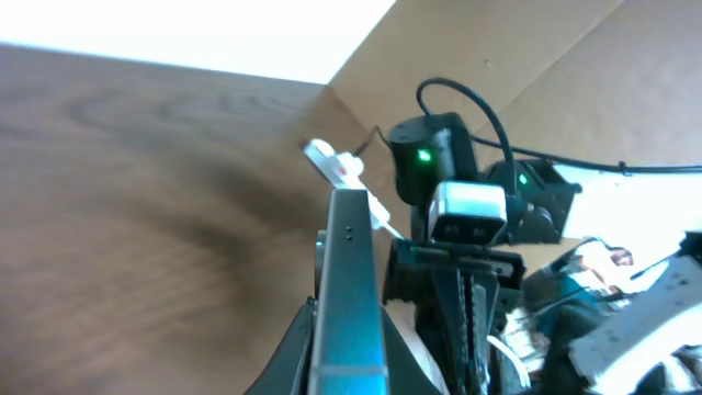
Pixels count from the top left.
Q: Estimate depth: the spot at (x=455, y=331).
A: The depth is 22.2 centimetres.
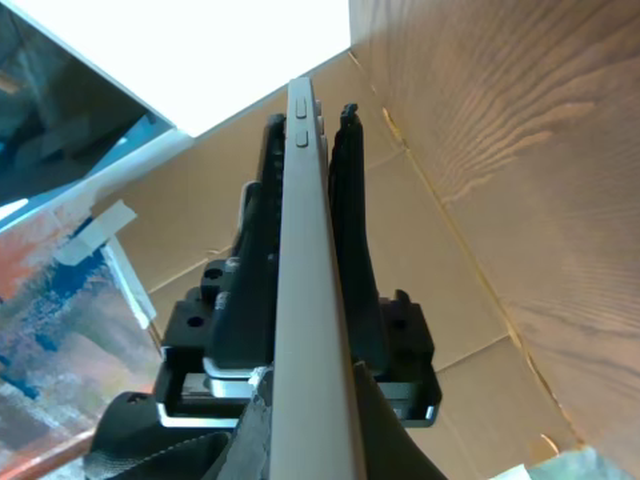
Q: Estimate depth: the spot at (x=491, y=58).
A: The depth is 36.7 centimetres.
